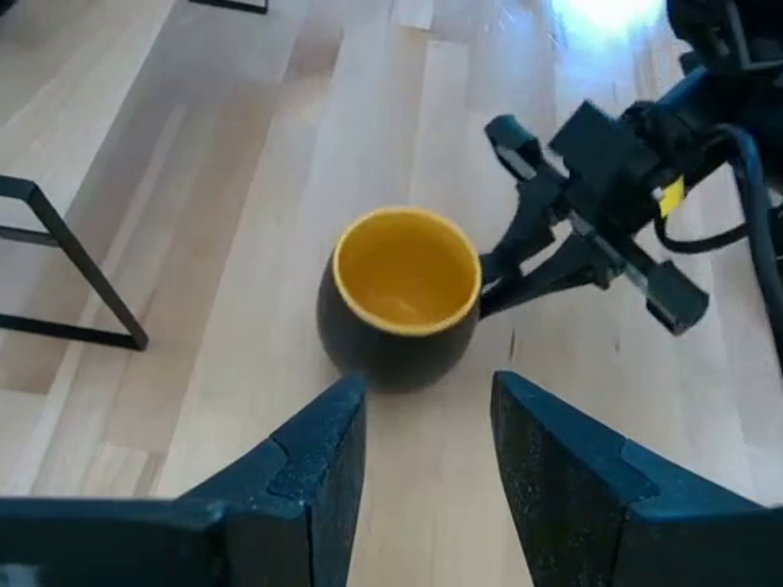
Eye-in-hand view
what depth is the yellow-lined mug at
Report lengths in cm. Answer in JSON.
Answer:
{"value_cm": 36.5}
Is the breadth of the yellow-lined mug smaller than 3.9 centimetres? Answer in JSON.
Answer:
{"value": false}
